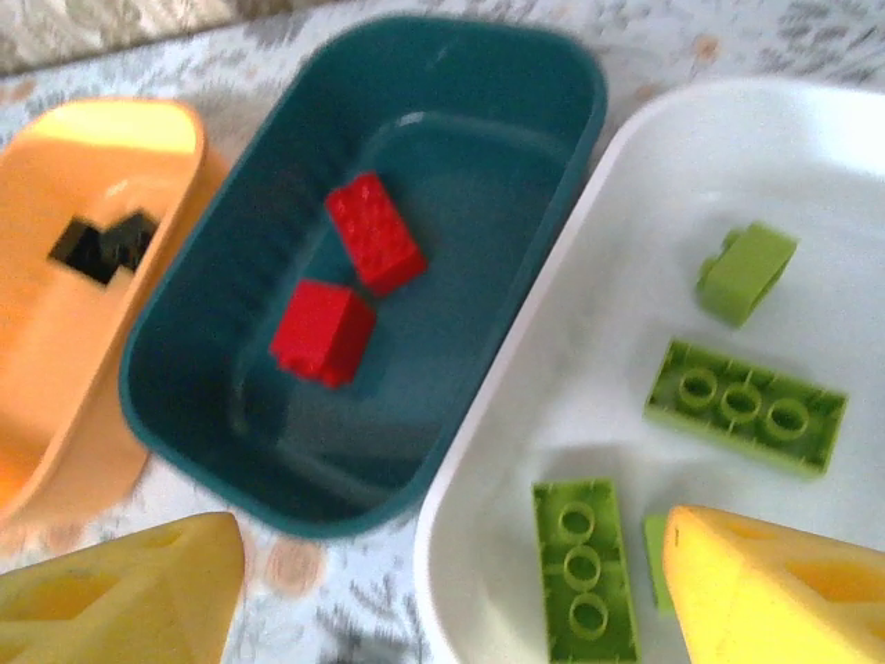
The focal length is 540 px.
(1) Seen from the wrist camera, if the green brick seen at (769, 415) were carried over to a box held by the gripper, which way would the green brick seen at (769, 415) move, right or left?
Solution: left
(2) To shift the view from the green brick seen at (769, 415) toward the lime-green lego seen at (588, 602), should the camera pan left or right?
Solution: left
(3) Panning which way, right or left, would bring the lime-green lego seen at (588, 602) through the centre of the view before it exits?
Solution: right
